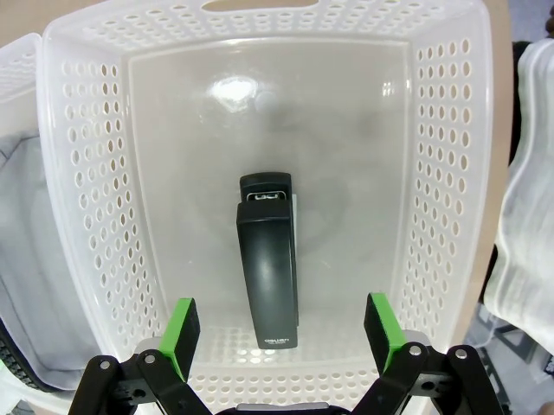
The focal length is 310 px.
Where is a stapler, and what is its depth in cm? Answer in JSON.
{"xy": [269, 260], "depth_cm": 16.9}
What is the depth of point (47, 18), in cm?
15.9
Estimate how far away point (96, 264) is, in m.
0.158
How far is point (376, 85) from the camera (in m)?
0.181
